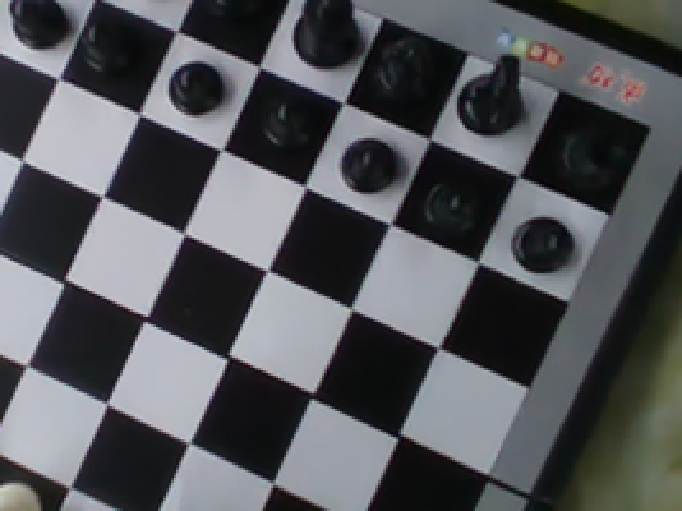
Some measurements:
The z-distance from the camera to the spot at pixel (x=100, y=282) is 27.6 centimetres.
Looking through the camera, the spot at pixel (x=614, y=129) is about 27.9 centimetres away.
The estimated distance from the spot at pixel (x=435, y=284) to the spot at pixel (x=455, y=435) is 3.6 centimetres.
